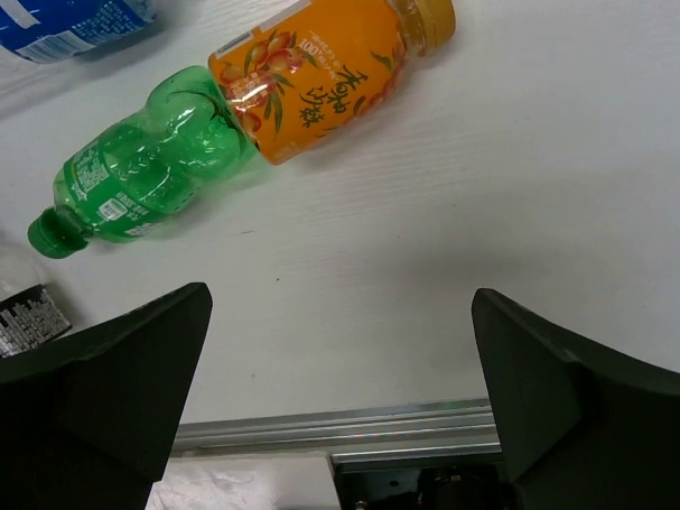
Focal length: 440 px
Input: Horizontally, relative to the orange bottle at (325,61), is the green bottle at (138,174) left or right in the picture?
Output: left
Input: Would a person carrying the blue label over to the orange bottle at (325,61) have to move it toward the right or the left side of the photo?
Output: right
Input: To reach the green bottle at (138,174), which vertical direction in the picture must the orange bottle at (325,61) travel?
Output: down
